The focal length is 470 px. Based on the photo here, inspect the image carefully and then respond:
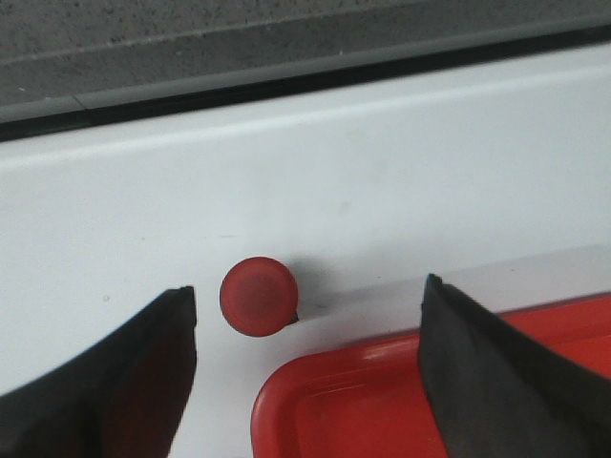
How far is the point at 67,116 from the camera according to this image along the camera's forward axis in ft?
1.074

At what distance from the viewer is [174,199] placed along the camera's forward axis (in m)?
0.313

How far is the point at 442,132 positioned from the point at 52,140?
26.8 cm

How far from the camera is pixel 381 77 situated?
0.337 metres

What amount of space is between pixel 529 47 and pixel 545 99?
41 millimetres

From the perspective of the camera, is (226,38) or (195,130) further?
(195,130)

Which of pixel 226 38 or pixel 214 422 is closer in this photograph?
pixel 226 38

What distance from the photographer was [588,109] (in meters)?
0.331

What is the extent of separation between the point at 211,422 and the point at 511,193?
24.0 cm

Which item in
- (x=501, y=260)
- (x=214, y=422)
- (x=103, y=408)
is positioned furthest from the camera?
(x=501, y=260)

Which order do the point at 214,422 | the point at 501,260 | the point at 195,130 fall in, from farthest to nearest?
1. the point at 195,130
2. the point at 501,260
3. the point at 214,422

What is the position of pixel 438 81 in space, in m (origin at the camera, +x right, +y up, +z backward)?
(0.094, 0.090, -0.335)

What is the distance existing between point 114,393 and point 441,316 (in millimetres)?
68

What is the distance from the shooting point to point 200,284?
300mm

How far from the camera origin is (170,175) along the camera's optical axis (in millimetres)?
317

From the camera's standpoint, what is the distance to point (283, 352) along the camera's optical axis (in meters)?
0.288

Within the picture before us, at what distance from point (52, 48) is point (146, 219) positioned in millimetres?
118

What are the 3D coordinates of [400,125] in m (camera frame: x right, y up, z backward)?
(0.066, 0.058, -0.327)

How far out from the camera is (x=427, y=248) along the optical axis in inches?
11.98

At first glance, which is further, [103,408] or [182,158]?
[182,158]

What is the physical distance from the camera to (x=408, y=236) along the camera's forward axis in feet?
1.006

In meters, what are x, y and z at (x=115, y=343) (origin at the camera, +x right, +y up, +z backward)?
(-0.035, -0.025, -0.086)

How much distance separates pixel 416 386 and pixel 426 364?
187mm
